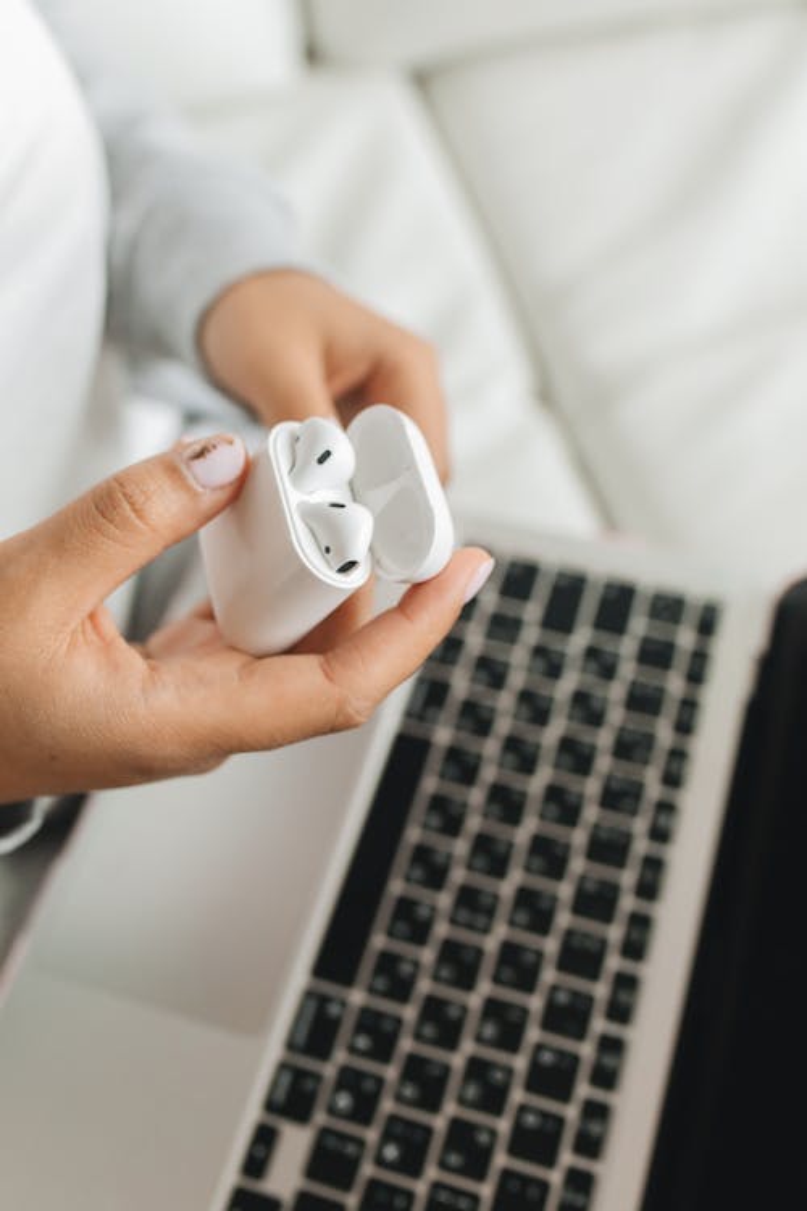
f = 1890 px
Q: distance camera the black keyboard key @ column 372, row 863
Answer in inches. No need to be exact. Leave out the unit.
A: 23
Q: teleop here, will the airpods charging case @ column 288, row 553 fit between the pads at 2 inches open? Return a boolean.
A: true
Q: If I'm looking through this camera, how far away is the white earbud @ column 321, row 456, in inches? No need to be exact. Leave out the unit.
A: 17
